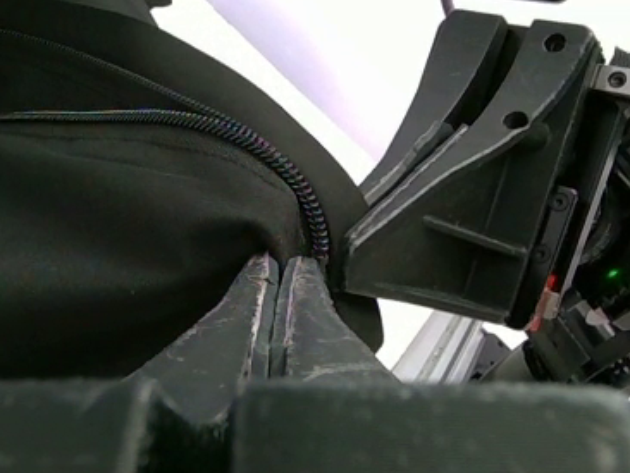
A string stretched from the surface at <505, 148> to the surface at <568, 43> would measure 1.7 inches.
A string stretched from the surface at <462, 35> to the surface at <305, 239> would measure 4.1 inches.
A string stretched from the surface at <493, 116> to the surface at <360, 346> would measure 5.1 inches.
